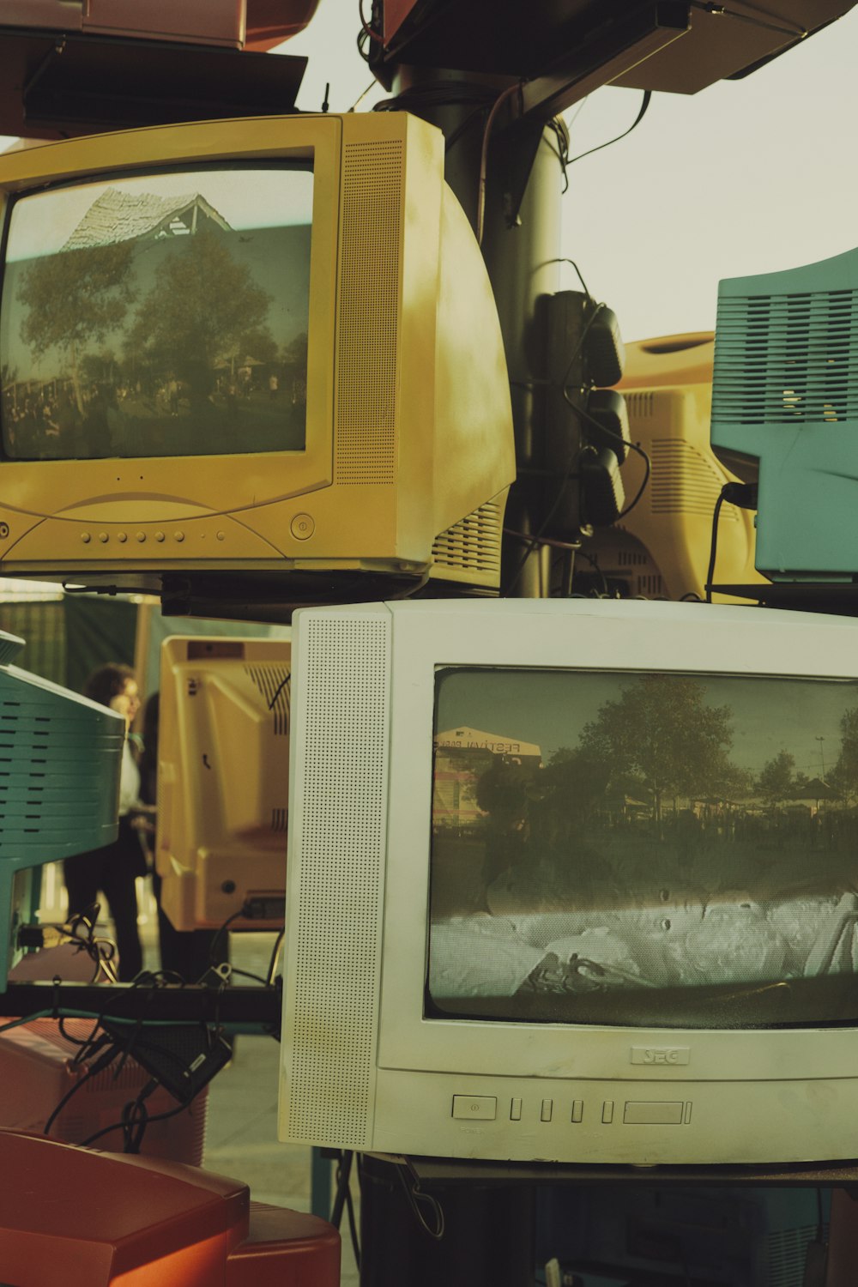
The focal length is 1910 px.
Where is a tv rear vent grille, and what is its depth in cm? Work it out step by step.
Pixel: (340, 882)
Edge pixels: (329, 1140), (347, 623)
Span in pixels = sqrt((347 - 329)^2 + (1140 - 623)^2) = 517 px
Real span: about 36.8 cm
Depth = focal length * real span / span in pixels = 1910 * 36.8 / 517 = 136.0 cm
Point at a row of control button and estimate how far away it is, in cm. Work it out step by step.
Pixel: (577, 1111)
Edge pixels: (453, 1106), (690, 1114)
Span in pixels = sqrt((690 - 453)^2 + (1114 - 1106)^2) = 237 px
Real span: about 16.8 cm
Depth = focal length * real span / span in pixels = 1910 * 16.8 / 237 = 135.4 cm
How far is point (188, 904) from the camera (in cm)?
184.4
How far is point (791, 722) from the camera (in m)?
1.382
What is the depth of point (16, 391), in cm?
158.6
